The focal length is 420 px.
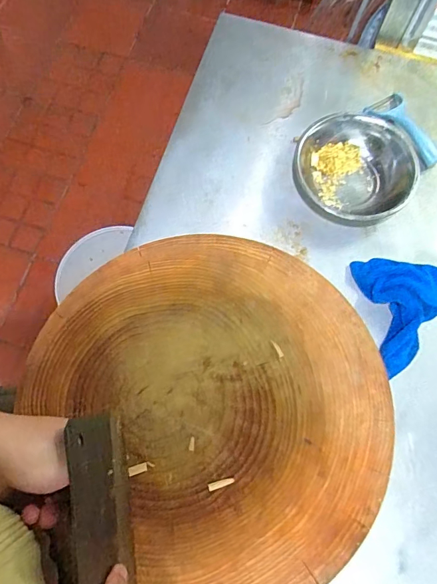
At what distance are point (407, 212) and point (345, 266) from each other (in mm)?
132

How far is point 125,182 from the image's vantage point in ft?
5.058

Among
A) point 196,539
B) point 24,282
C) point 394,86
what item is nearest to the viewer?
point 196,539

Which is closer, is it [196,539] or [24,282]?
[196,539]

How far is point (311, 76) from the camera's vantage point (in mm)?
690

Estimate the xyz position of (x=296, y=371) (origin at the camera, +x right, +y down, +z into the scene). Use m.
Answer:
(0.084, 0.086, 0.452)

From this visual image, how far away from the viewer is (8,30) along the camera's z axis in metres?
1.775

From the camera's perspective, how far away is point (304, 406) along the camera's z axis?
441 millimetres

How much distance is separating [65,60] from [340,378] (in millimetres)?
1897

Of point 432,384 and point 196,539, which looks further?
point 432,384

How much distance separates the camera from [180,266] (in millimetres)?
489

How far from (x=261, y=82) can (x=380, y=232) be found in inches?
12.33

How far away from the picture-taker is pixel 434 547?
483mm

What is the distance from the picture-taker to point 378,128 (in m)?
0.610

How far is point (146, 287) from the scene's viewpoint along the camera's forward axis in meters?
0.480

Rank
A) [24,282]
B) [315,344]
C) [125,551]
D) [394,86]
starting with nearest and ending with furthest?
[125,551] < [315,344] < [394,86] < [24,282]

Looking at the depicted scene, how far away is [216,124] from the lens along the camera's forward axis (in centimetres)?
65.4

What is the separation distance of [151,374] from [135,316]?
6.8 cm

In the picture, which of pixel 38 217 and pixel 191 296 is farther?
pixel 38 217

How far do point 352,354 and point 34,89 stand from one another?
176.3cm

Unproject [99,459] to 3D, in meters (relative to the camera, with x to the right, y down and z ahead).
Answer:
(-0.096, 0.135, 0.338)

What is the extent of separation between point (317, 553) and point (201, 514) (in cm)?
11.6

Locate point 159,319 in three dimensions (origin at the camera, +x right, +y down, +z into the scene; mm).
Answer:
(-67, 31, 470)
